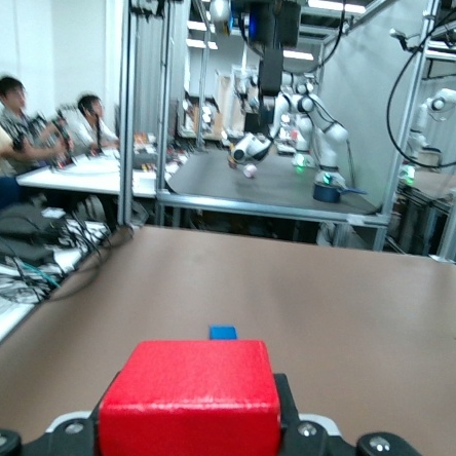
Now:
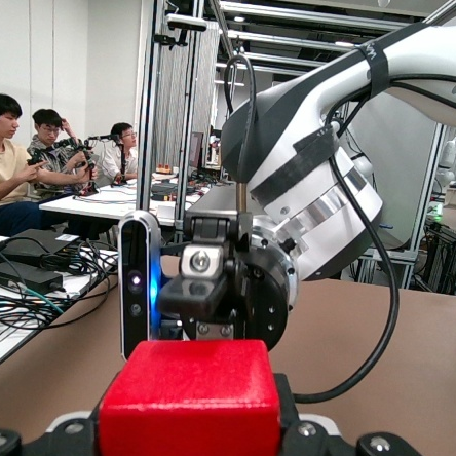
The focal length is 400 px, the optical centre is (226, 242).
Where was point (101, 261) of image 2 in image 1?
[89, 235]
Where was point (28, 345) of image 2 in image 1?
[31, 319]
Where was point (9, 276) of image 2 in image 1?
[4, 254]
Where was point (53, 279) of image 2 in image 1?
[46, 255]
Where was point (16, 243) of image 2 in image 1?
[7, 221]
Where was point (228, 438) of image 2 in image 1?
moved
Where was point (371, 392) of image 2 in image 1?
[346, 345]
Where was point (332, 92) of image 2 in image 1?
moved
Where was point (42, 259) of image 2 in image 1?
[34, 236]
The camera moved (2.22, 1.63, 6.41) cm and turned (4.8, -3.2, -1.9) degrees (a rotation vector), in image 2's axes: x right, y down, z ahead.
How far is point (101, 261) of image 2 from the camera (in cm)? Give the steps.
In image 1: (89, 235)
Lens distortion: small
Corrected for the turn = (89, 235) rotated by (-4.8, 3.2, 1.9) degrees = (113, 264)
Disparity in x = 113 - 101 = 12 px
Pixels from centre = 113 - 226 = -113 px
Depth = (focal length · move right - pixels from centre · move ahead) / disparity = (400 · 2.22 - (-113) · 6.41) / 12 = (888 - (-724.33)) / 12 = 1612.33 / 12 = 134.4 cm
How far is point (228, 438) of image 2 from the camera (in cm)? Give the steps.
In image 1: it moved, so can't triangulate
Estimated depth ≈ 10.8 cm
